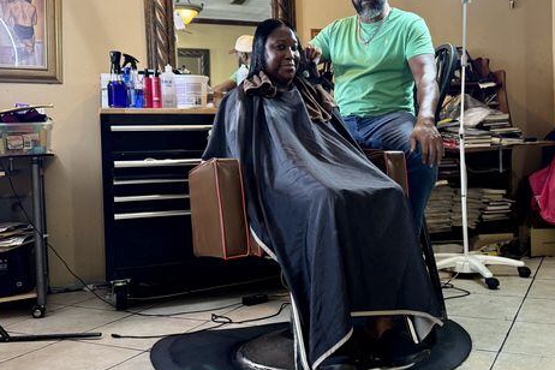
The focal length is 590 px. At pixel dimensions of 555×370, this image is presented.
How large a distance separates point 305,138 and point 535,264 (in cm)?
219

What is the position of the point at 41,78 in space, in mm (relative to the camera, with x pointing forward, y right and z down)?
(3207, -1287, -580)

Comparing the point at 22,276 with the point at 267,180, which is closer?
the point at 267,180

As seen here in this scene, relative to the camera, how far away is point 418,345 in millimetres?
2043

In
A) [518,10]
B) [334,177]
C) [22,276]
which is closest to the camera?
[334,177]

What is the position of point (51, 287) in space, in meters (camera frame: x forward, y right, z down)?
(3.26, -1.24, 0.56)

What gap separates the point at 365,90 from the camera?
2.41m

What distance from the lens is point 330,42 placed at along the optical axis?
2.54m

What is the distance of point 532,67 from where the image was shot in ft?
14.1

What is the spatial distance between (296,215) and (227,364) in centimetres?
61

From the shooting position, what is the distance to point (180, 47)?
3401 mm

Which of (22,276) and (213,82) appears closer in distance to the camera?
(22,276)

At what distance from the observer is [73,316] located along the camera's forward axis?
2773mm

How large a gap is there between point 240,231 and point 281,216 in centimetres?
14

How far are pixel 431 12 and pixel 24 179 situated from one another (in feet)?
9.27

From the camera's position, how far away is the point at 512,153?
14.0 ft

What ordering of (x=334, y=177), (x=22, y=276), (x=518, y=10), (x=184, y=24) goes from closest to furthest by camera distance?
(x=334, y=177) < (x=22, y=276) < (x=184, y=24) < (x=518, y=10)

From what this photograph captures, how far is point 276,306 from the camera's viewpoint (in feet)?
9.26

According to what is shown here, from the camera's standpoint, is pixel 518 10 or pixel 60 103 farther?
pixel 518 10

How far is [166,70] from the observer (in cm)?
311

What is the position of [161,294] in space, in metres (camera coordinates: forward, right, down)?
(3.03, -0.59, 0.56)

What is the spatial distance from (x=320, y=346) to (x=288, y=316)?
1.05 metres

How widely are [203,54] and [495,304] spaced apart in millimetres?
2053
